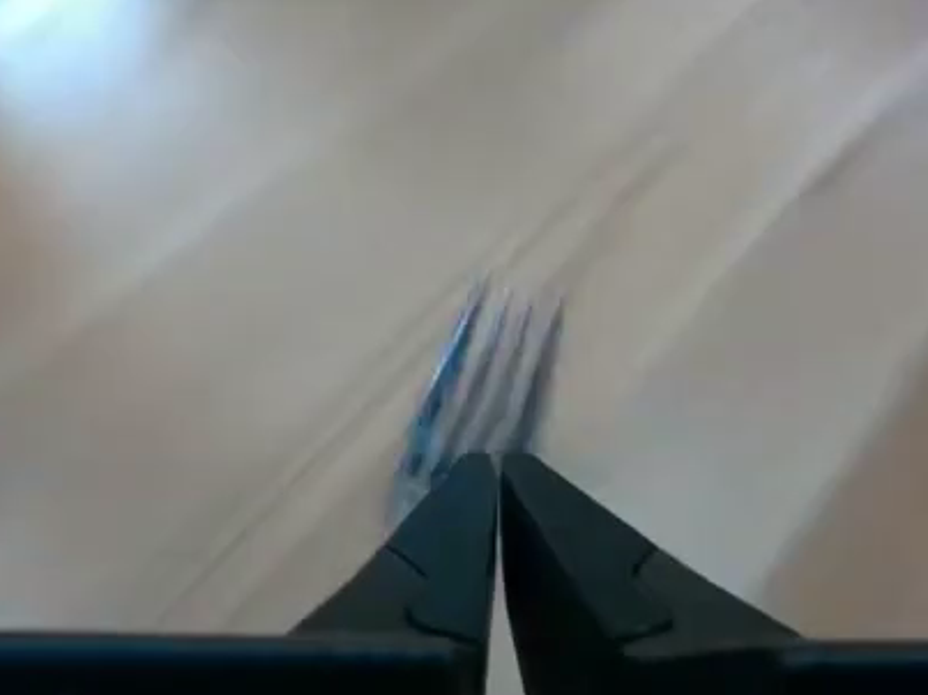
<question>Along the gripper's axis, how far is the fork at x=480, y=413 ahead of the jaws? Give it in centimetres. Roughly is fine. Digits only.</question>
<answer>4</answer>
